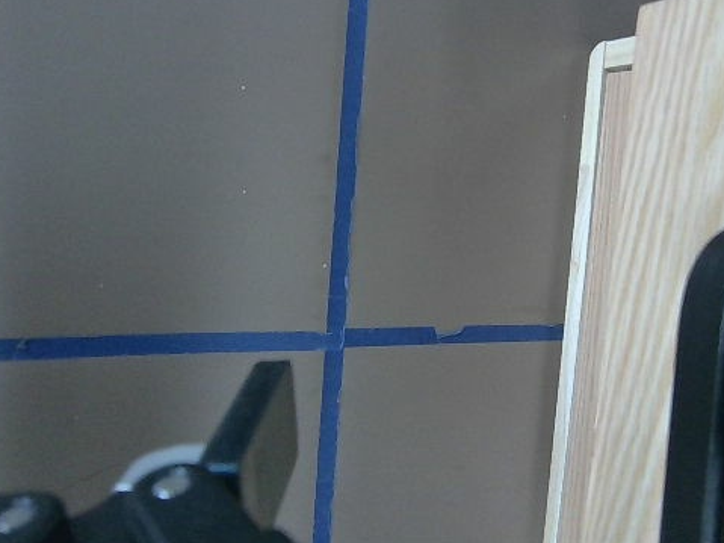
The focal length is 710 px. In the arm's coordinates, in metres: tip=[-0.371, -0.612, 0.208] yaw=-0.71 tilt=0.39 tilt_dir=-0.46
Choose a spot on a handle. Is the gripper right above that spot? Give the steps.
Handle: pixel (715, 389)
Spot straight below the gripper: (331, 243)
Gap right in the image ≈ 0.028 m
Gap up in the image ≈ 0.006 m, after correcting for the viewing angle (in raw pixels, the point is below the landing spot)
Image right, in the arm's axes = (cos(yaw), sin(yaw)) = (cos(-0.71), sin(-0.71)) = (0.758, -0.652)
Image up, in the arm's axes = (-sin(yaw), cos(yaw)) = (0.652, 0.758)
Move = gap right × image right + gap up × image up = 0.028 × (0.758, -0.652) + 0.006 × (0.652, 0.758) = (0.025, -0.014) m
Goal = tip + move = (-0.371, -0.612) + (0.025, -0.014) = (-0.346, -0.626) m
Length of the move = √(0.025² + (-0.014)²) = 0.029 m
Lined up (within 0.02 m)? 0.029 ≥ 0.02, so no
